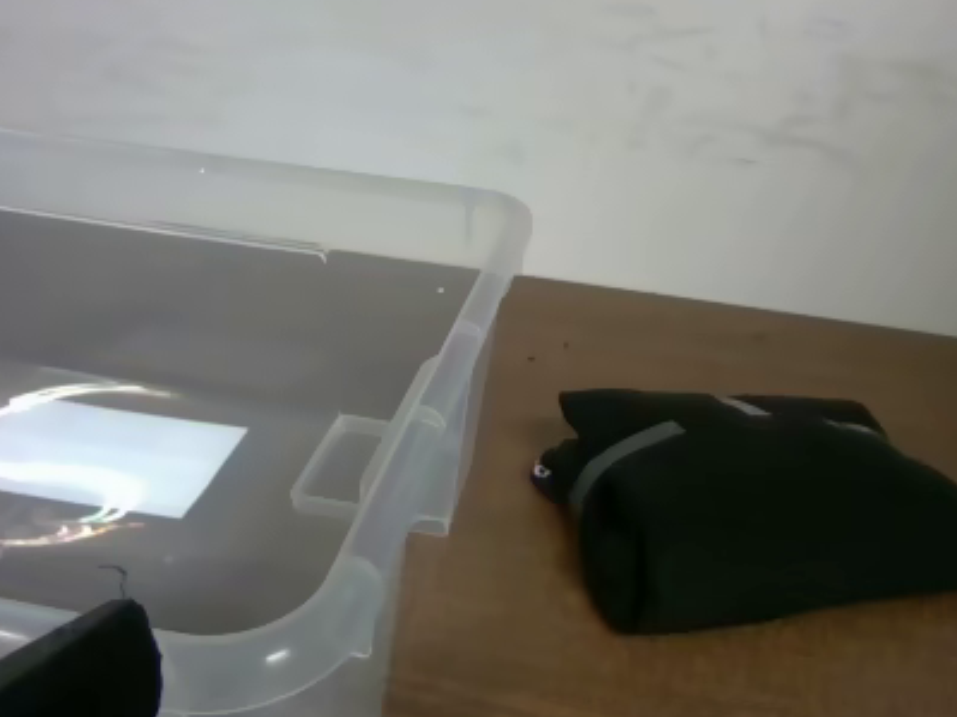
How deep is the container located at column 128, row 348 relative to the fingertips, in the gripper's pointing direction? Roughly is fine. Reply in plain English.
Only counting the approach direction, the container located at column 128, row 348 is forward of the fingertip plane by 12 in.
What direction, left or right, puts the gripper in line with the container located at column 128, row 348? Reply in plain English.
Relative to my fingers, the container located at column 128, row 348 is on my left.
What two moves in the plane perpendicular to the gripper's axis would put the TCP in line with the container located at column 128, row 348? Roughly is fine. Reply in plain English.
In the gripper frame, pointing the fingers straight at the container located at column 128, row 348 calls for a shift of 9 in left and 4 in down.
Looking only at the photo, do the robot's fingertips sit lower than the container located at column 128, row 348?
Yes.
